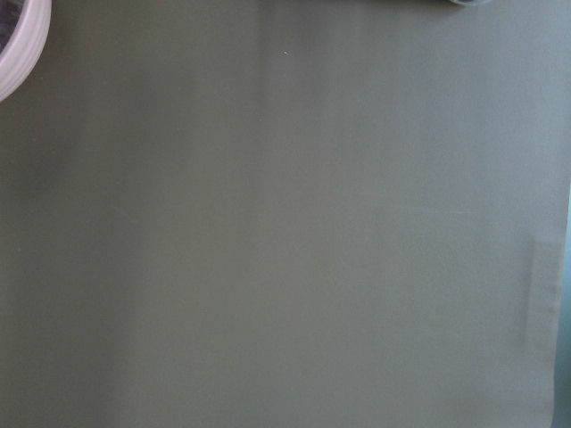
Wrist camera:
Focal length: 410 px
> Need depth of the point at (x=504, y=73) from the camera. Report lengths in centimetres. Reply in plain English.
Estimated at 37.6 cm.
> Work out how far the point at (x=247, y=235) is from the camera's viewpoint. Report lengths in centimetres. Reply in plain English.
Close to 35.1 cm.
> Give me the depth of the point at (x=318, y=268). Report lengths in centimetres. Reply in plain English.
It's 36.0 cm away.
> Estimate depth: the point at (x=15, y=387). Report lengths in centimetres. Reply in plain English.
That's 33.0 cm.
